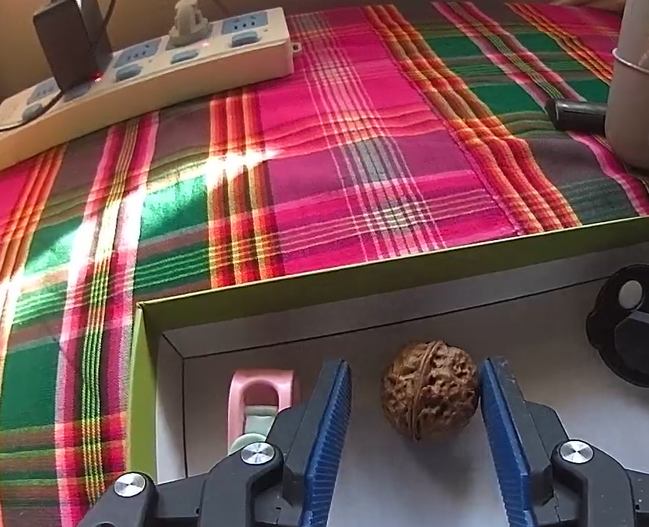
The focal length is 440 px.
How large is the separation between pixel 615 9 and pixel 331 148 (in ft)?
1.298

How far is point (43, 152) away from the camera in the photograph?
264 millimetres

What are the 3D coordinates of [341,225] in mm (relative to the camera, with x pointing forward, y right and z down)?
(183, 7, -16)

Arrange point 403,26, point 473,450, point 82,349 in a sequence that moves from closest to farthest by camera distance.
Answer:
point 473,450 < point 82,349 < point 403,26

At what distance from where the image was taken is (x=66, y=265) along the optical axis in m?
0.191

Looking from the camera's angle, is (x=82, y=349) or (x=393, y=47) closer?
(x=82, y=349)

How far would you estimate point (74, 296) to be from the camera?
17.9cm

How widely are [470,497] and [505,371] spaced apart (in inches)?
1.70

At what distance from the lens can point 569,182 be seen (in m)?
0.185

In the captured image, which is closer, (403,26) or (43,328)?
(43,328)

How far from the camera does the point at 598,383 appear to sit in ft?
0.406

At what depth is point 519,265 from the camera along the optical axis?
13.2cm

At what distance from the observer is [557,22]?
0.318 metres

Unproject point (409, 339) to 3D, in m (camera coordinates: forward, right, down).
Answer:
(0.145, 0.028, 0.026)

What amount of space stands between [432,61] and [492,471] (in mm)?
257

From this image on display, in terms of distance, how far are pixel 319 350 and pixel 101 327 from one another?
0.095 metres

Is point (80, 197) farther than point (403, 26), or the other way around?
point (403, 26)

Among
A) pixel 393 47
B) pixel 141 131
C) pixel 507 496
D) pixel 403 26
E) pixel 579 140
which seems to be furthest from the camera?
pixel 403 26

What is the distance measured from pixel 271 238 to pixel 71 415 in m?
0.111

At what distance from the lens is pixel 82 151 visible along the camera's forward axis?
25.4 centimetres

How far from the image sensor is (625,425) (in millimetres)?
114

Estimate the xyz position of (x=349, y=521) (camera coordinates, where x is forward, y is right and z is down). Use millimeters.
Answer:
(113, 4, 75)

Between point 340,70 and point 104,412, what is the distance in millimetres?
239
